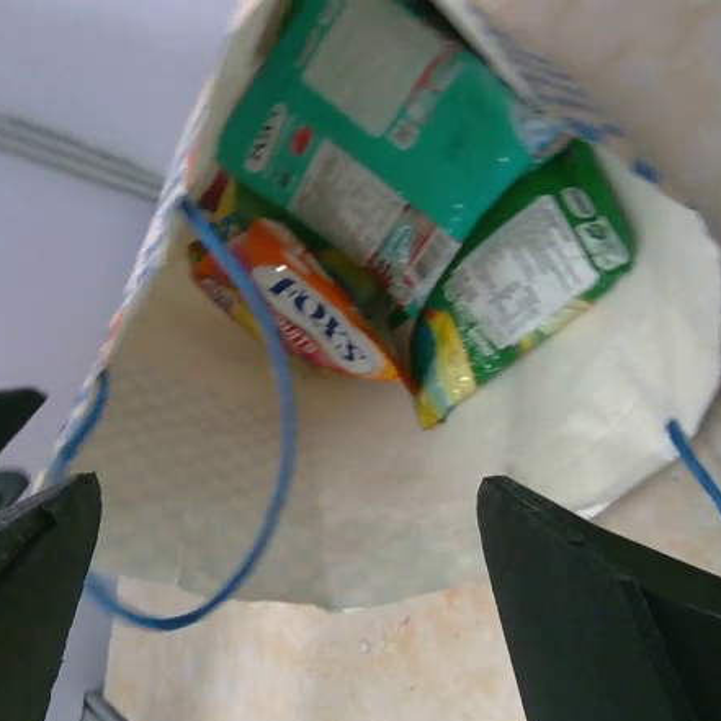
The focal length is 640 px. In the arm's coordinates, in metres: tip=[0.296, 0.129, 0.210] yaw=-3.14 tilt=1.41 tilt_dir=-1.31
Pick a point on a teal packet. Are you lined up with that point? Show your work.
Teal packet: at (388, 115)
Going straight down, the gripper lands at: (712, 557)
Gap right in the image: about -0.068 m
Gap up in the image: about 0.234 m
Image right, in the arm's axes = (cos(yaw), sin(yaw)) = (cos(-3.14), sin(-3.14)) = (-1.000, -0.002)
Image up, in the arm's axes = (-sin(yaw), cos(yaw)) = (0.002, -1.000)
Move = gap right * image right + gap up * image up = -0.068 * (-1.000, -0.002) + 0.234 * (0.002, -1.000) = (0.068, -0.234) m
Target = tip + move = (0.296, 0.129) + (0.068, -0.234) = (0.364, -0.105) m
Length of the move = sqrt(0.068^2 + (-0.234)^2) = 0.244 m
Lined up (within 0.02 m)? 0.244 >= 0.02, so no
